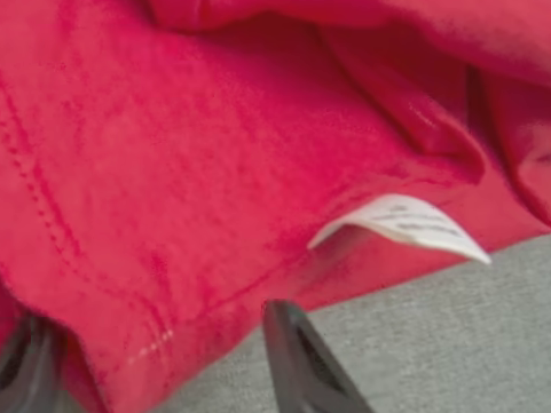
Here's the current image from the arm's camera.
### what depth is the white label seen at (x=401, y=224) at
(in mm) Return JSON.
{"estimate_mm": 113}

### what depth is pixel (x=229, y=132) at
(in mm) Return JSON.
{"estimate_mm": 127}

### what depth is pixel (x=183, y=52) at
(in mm) Return JSON.
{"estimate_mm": 125}

### what depth is pixel (x=260, y=391) at
(in mm) Return JSON.
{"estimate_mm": 120}

### what depth is pixel (x=407, y=41) at
(in mm) Return JSON.
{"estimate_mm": 146}

### what depth is pixel (x=95, y=152) at
(in mm) Return JSON.
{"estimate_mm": 106}

### camera to pixel (x=411, y=333) distance pls
(in mm) Return JSON.
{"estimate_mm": 149}

### How far is the white label seen at (x=401, y=224) from pixel (x=47, y=358) (mm)? Return JSON.
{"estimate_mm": 69}

